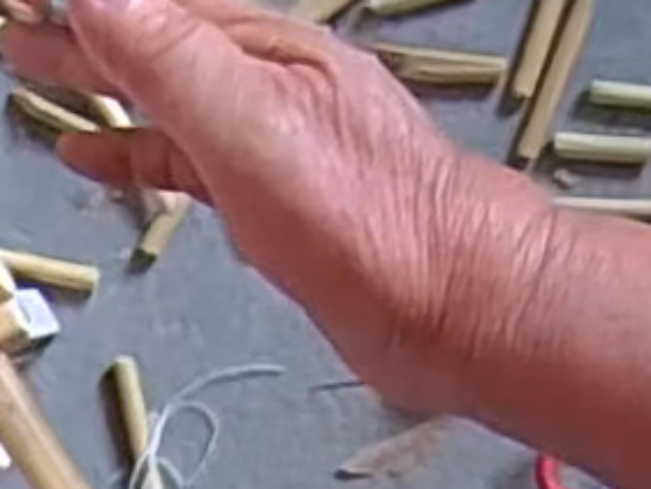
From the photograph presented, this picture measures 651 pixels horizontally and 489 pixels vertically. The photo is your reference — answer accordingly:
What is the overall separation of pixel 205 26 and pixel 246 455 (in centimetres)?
29.2

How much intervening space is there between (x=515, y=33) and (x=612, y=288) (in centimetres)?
29.0

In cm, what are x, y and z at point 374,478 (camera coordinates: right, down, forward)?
(1.8, 8.8, 55.7)

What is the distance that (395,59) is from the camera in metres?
0.55

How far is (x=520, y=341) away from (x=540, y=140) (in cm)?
27.6

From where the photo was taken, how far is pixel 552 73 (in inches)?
21.58

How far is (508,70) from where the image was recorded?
552 mm

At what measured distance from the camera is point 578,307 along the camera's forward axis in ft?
0.91

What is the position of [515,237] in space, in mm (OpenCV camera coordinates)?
(36, -1, 284)

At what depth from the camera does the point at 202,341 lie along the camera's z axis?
0.56 m

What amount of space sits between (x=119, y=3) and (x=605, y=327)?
113 mm

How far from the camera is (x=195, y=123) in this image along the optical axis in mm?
283

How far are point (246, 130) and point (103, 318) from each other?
0.29 meters

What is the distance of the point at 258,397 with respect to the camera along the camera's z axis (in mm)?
557

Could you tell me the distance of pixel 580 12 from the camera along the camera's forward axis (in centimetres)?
54.6

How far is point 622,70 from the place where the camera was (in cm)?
54.9

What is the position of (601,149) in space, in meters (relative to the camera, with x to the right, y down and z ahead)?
(0.101, -0.035, 0.540)
